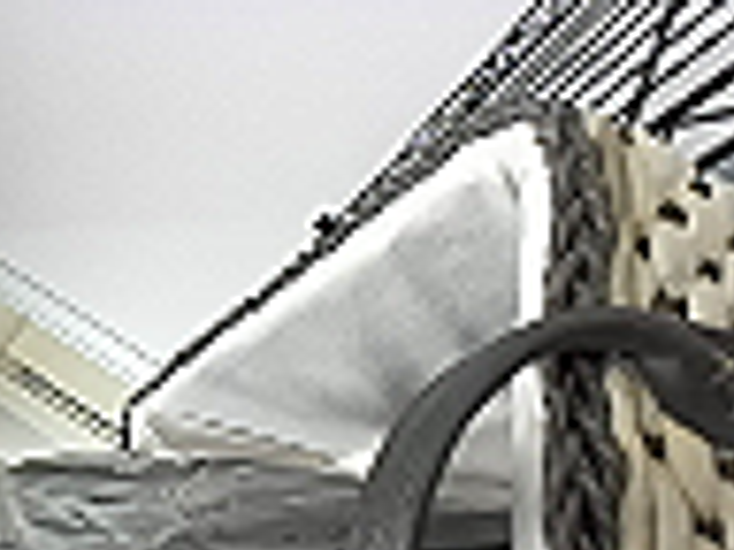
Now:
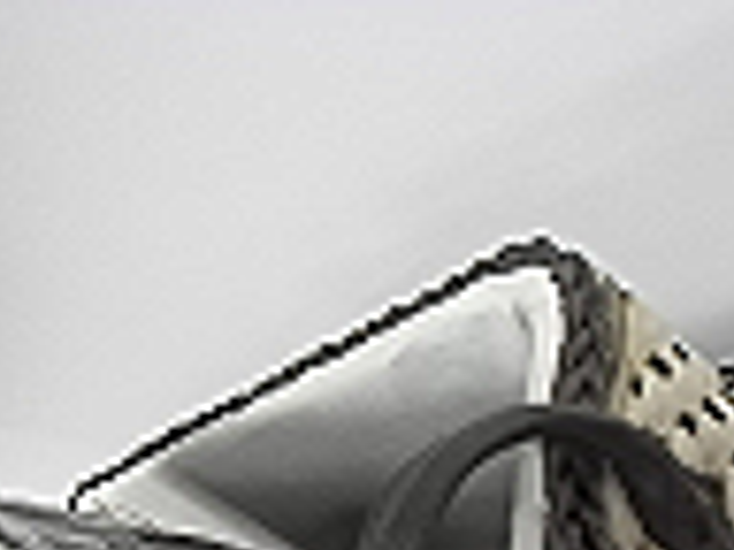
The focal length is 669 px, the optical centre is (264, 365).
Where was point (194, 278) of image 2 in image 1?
out of view
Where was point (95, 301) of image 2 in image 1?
[104, 38]
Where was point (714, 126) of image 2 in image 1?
out of view
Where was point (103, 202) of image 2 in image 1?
out of view
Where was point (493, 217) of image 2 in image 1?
out of view
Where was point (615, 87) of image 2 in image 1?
out of view
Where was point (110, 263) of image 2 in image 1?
out of view
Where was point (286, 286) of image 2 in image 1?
out of view
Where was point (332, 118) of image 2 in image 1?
out of view
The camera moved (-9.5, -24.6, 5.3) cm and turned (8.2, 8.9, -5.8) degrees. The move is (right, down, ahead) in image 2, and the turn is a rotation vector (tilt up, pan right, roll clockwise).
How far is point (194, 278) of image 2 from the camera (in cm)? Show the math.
In image 1: out of view, so can't triangulate
Depth by eye ≈ 70.6 cm
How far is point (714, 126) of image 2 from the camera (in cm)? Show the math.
In image 1: out of view, so can't triangulate
Depth by eye ≈ 39.0 cm
